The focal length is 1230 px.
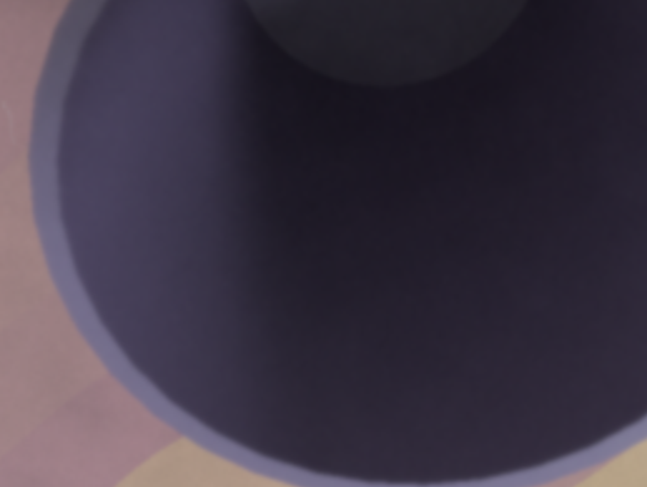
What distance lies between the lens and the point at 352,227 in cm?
19.5

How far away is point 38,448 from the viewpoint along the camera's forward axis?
27.9cm

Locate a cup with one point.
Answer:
(432, 134)

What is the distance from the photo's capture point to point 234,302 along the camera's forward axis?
16.8 cm

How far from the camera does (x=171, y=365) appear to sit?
151 mm

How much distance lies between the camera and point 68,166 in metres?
0.135

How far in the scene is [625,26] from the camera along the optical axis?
0.594 feet

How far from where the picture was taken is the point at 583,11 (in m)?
0.198

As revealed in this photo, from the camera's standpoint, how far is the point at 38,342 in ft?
0.865

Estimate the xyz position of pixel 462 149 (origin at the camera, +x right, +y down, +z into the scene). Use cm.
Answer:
(2.3, -1.6, 20.9)
